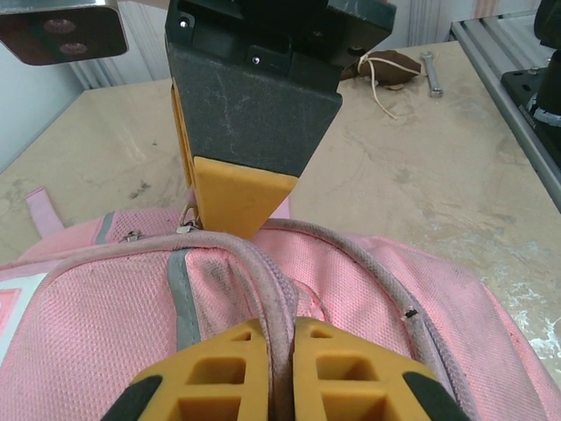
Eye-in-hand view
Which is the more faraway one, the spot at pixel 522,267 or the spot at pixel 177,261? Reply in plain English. The spot at pixel 522,267.
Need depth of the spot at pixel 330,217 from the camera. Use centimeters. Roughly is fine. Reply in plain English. That's 34 centimetres.
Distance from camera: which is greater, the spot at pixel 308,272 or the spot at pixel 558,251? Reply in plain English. My answer is the spot at pixel 558,251.
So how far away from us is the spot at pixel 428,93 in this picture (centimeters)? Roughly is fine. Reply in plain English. It's 45 centimetres away.
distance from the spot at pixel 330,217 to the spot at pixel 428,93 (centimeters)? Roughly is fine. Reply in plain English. Just about 25 centimetres.
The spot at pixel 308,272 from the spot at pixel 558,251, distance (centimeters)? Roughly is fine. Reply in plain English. About 26 centimetres apart.
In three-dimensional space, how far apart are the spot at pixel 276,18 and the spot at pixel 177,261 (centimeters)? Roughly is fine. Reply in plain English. roughly 8 centimetres
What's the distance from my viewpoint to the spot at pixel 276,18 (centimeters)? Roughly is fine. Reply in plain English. About 11 centimetres.
